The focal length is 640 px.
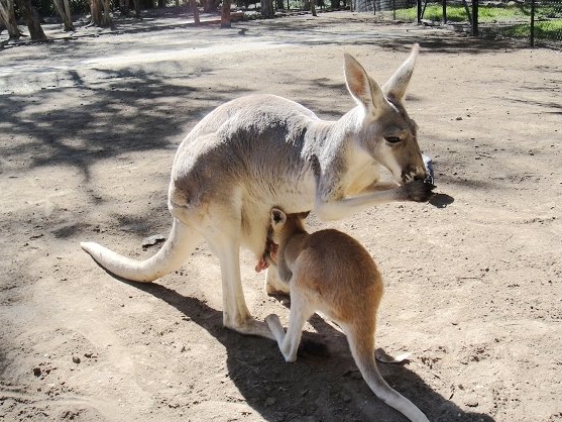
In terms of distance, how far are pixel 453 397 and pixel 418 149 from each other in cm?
100

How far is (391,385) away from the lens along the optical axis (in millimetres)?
2659

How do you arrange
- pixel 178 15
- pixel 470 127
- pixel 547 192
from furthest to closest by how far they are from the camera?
pixel 178 15 > pixel 470 127 > pixel 547 192

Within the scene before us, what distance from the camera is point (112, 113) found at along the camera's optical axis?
25.5ft

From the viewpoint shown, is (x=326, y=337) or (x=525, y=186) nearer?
(x=326, y=337)

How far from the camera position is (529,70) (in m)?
9.23

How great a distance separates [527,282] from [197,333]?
5.72ft

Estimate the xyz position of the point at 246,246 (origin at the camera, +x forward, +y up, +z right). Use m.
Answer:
(3.13, -0.18, -0.17)

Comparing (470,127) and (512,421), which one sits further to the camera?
(470,127)

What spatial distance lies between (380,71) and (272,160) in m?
7.22

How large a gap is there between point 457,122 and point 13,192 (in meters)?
4.20

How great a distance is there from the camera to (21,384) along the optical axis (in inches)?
110

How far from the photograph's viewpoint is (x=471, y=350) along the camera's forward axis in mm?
2848

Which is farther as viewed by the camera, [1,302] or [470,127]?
[470,127]

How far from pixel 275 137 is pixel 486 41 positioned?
1096cm

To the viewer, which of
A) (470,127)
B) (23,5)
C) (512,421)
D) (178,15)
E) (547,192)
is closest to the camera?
(512,421)

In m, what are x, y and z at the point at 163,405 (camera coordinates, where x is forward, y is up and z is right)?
(2.65, -0.80, -0.48)

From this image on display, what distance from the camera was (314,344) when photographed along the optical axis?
2.90 metres

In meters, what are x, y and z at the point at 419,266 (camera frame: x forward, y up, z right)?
(3.65, -0.31, 0.79)

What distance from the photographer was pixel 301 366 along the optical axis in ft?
9.25

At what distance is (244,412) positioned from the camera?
2.59 m

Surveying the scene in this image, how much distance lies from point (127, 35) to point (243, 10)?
37.5ft

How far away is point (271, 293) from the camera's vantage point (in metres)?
3.53
